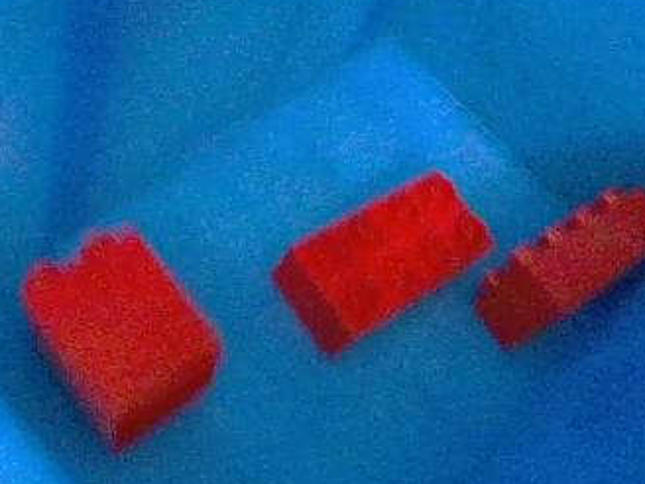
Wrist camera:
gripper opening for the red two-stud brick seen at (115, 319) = 3.4 cm
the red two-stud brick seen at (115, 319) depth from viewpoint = 18.1 cm
